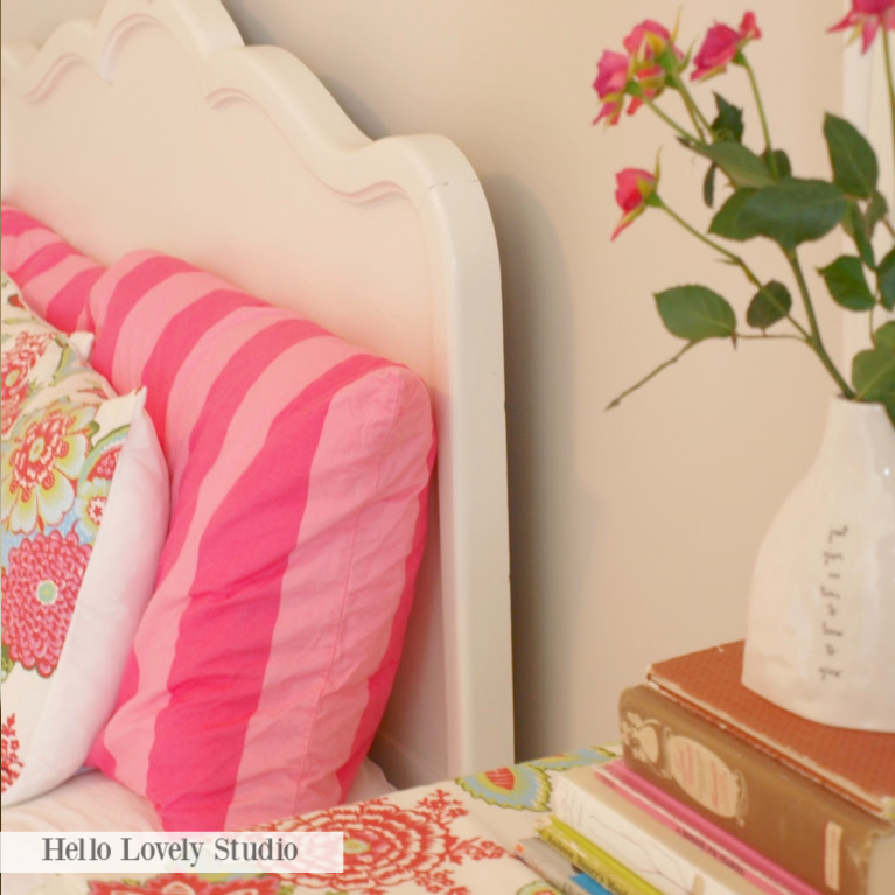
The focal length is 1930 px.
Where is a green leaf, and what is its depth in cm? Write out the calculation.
Pixel: (782, 212)
Endpoints: (712, 221), (847, 203)
Size in the image = √((847 − 712)² + (221 − 203)²) = 136 px
Physical size ≈ 6.8 cm
Depth = focal length × physical size ÷ size in the image = 1930 × 6.8 ÷ 136 = 96.5 cm
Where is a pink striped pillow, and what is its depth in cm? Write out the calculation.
Pixel: (259, 546)
Endpoints: (254, 299), (264, 817)
Size in the image = √((264 − 254)² + (817 − 299)²) = 518 px
Physical size ≈ 42.3 cm
Depth = focal length × physical size ÷ size in the image = 1930 × 42.3 ÷ 518 = 157.6 cm
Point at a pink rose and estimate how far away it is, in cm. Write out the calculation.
Pixel: (648, 58)
Endpoints: (633, 113), (652, 21)
Size in the image = √((652 − 633)² + (113 − 21)²) = 94 px
Physical size ≈ 4.8 cm
Depth = focal length × physical size ÷ size in the image = 1930 × 4.8 ÷ 94 = 98.6 cm
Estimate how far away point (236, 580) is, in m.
1.561
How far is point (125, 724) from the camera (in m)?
1.612
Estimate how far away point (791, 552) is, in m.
1.057
